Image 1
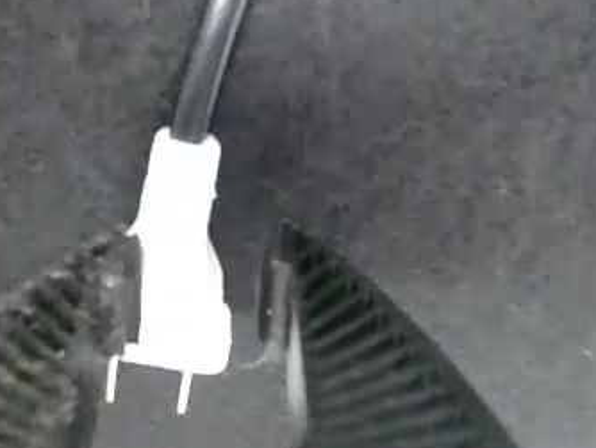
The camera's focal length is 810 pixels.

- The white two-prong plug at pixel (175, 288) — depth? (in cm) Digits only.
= 12.1
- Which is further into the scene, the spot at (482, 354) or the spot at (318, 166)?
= spot at (482, 354)
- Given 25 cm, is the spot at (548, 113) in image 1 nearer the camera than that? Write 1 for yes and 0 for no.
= 1
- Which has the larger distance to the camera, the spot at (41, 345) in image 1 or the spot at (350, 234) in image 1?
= spot at (350, 234) in image 1
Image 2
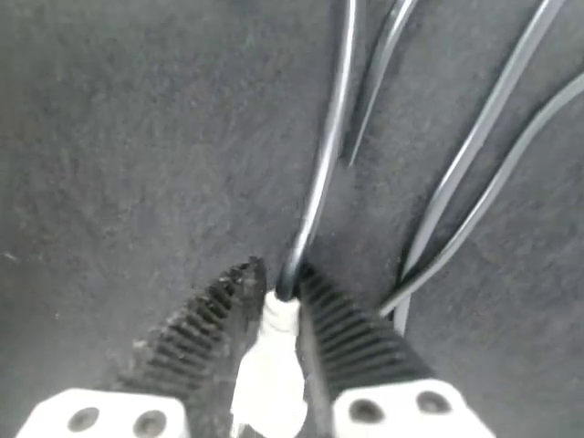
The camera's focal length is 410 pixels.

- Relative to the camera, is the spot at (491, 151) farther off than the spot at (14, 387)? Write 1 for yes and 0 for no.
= 0
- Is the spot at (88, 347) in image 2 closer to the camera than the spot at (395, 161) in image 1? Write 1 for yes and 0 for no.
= 0
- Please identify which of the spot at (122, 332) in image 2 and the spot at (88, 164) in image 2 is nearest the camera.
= spot at (88, 164) in image 2
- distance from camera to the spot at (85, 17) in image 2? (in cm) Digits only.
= 10.6
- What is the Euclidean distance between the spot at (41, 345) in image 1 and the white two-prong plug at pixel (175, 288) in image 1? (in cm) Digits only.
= 2.6
